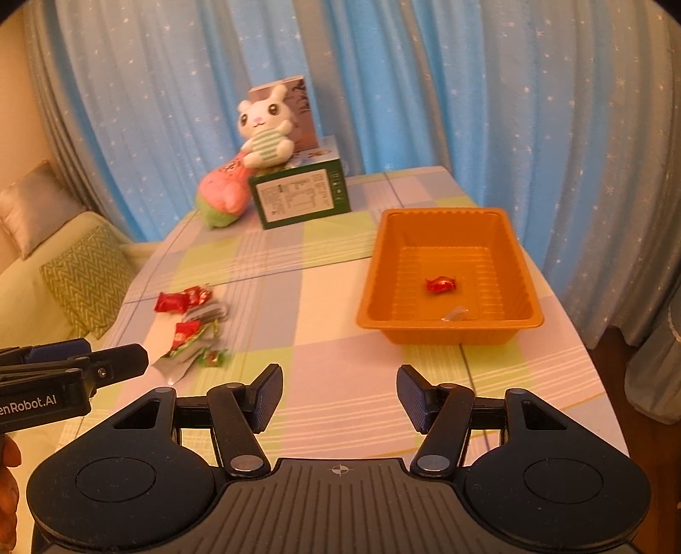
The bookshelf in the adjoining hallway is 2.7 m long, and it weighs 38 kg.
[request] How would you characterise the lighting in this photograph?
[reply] Warm, moderately dim indoor lighting.
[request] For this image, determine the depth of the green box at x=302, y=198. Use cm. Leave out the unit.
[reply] 66.7
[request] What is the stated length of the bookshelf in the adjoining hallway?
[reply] The stated length of the bookshelf is 2.7 m.
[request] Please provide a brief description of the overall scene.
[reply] A gripper is positioned before a table covered with a checked cloth, on which there are small wrapped items, a rectangular tray, a box and plush toys. Curtains hang behind the table, and cushions rest on a padded seat or bed at the left.
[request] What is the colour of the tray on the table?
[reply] The tray is orange.
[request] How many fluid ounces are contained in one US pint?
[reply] One US pint contains 16 US fluid ounces.
